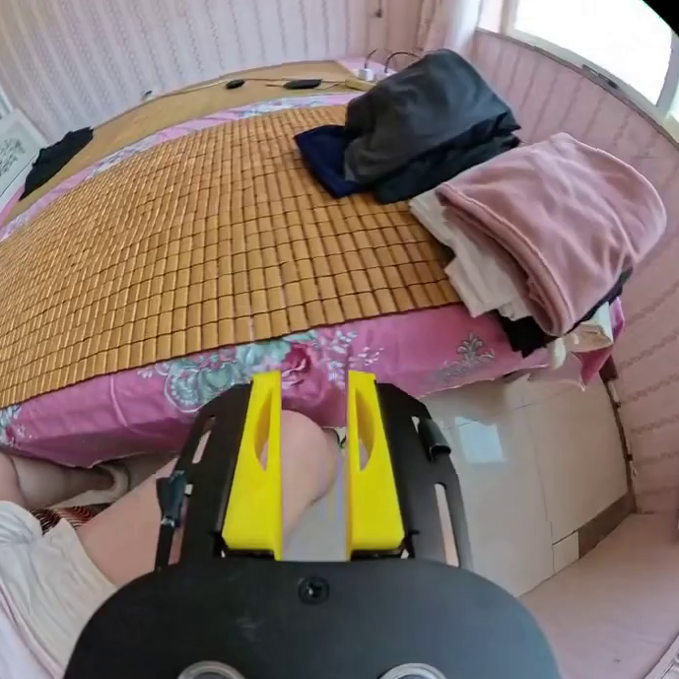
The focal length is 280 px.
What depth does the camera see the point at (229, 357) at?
around 36.8 cm
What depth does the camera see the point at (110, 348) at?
around 36.8 cm
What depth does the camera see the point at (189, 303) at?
around 40.1 cm
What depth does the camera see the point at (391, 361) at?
around 39.2 cm
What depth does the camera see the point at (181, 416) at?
around 36.0 cm
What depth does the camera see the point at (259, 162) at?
around 59.4 cm
